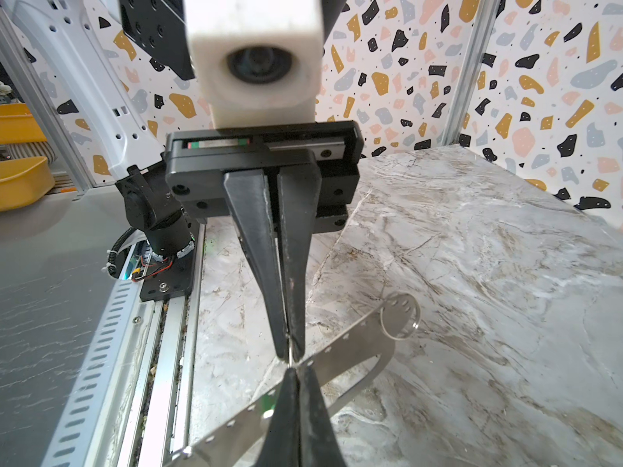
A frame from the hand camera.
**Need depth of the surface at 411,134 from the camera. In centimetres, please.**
roughly 80.2 cm

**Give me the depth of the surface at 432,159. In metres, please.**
roughly 0.709 m

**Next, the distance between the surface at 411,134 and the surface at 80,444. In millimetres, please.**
roughly 896 mm

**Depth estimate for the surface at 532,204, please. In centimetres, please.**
roughly 54.4 cm

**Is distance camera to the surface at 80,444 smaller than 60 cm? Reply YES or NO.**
YES

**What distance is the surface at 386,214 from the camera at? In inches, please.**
roughly 20.5 in

